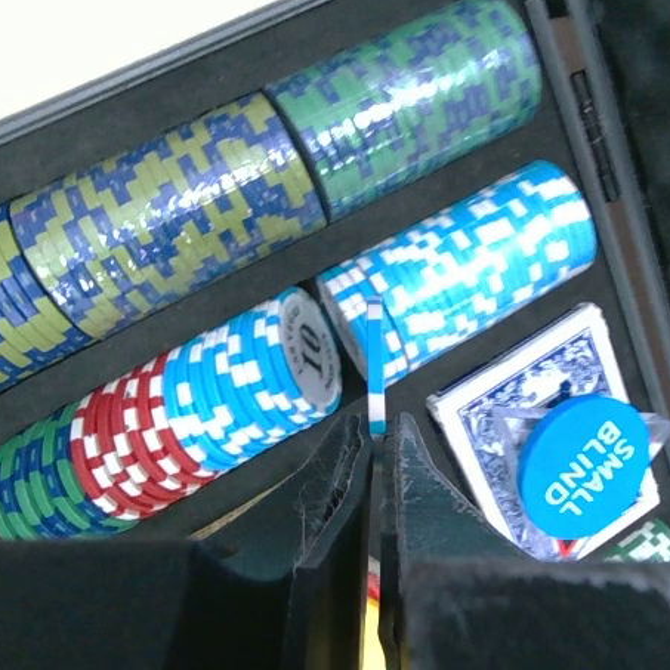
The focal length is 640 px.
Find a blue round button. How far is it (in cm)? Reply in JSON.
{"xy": [584, 451], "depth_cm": 20.2}
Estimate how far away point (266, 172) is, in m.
0.154
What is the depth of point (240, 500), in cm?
18.9
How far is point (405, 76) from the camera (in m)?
0.162
